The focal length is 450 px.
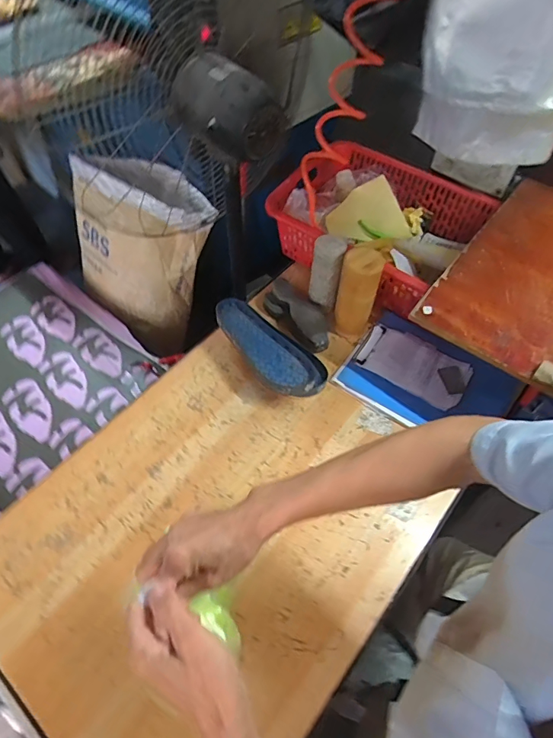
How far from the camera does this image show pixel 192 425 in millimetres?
904

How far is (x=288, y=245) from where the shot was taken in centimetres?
111.4

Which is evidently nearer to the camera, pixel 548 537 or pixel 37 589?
pixel 548 537

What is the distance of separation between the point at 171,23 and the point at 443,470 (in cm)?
103.7

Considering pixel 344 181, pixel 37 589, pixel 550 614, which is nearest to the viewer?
pixel 550 614

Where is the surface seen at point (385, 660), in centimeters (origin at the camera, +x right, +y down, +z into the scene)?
(30.7, 82.4, 127.2)

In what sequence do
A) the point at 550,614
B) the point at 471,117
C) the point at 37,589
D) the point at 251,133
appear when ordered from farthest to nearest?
the point at 251,133
the point at 37,589
the point at 471,117
the point at 550,614

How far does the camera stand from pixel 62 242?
1.993 meters

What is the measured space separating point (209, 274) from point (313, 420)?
79.4cm

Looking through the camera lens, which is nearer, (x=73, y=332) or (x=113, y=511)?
(x=113, y=511)

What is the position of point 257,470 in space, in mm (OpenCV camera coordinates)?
(-35, 192, 849)

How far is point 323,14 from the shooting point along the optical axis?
29.93 inches

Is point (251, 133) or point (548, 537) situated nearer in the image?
point (548, 537)

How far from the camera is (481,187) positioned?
1.056m

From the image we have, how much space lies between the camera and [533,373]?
707 millimetres

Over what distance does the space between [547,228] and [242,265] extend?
1478 mm

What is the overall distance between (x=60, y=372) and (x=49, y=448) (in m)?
0.256

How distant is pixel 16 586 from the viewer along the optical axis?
29.24 inches

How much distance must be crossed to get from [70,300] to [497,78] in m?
1.462

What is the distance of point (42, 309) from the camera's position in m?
1.548

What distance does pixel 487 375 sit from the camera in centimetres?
93.8

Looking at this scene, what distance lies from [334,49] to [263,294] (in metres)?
0.670

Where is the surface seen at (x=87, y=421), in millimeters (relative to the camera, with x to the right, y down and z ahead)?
(-550, 152, 1308)
